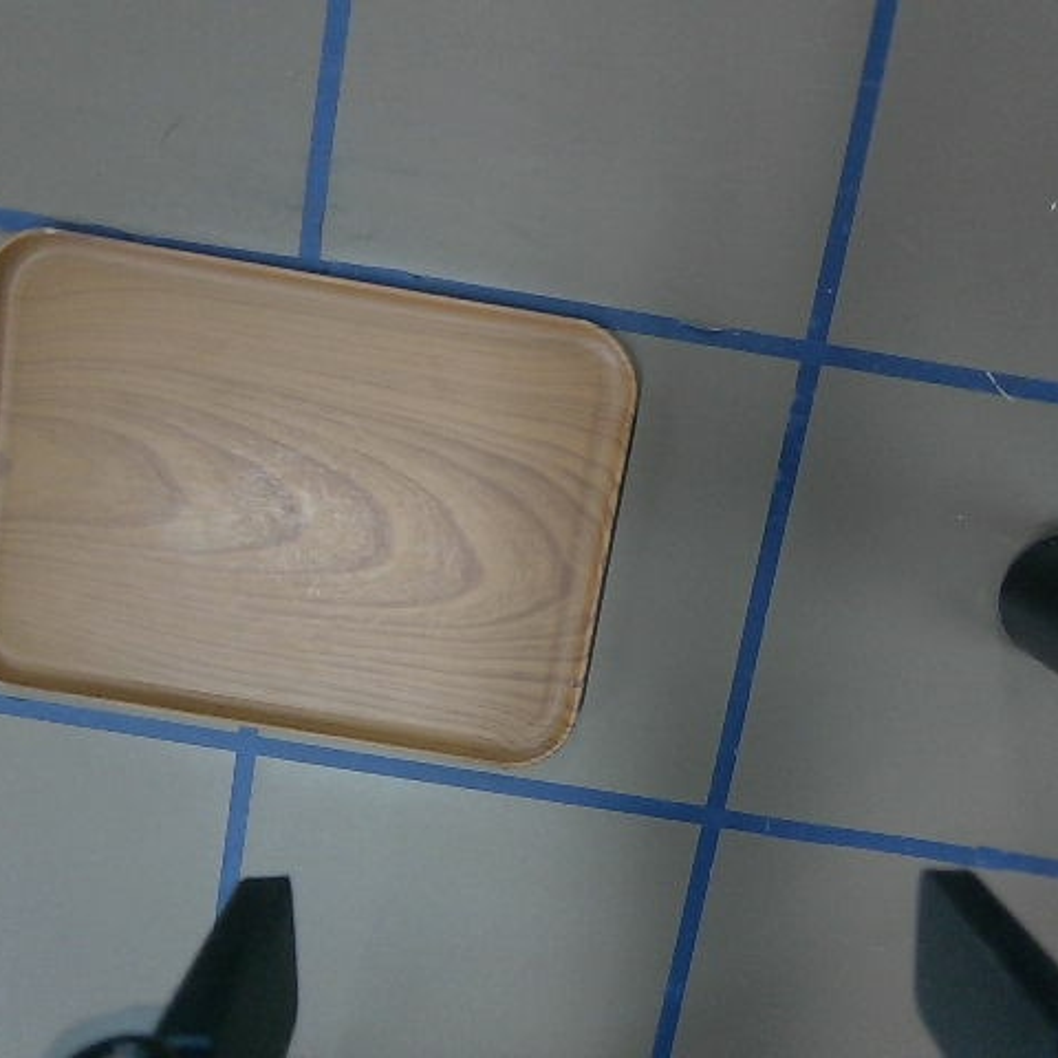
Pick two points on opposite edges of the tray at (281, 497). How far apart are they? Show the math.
Real size ≈ 22.4 cm
Edge pixels: (247, 721), (321, 277)
Size in the image = sqrt((321 - 247)^2 + (721 - 277)^2) = 450 px
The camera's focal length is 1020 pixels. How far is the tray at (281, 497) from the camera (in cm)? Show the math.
Distance = focal length * real size / size in the image = 1020 * 22.4 / 450 = 50.8 cm
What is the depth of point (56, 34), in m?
0.464
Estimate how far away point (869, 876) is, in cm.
53.5
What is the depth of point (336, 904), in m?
0.539
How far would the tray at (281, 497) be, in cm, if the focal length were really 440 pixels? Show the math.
Distance = focal length * real size / size in the image = 440 * 22.4 / 450 = 21.9 cm
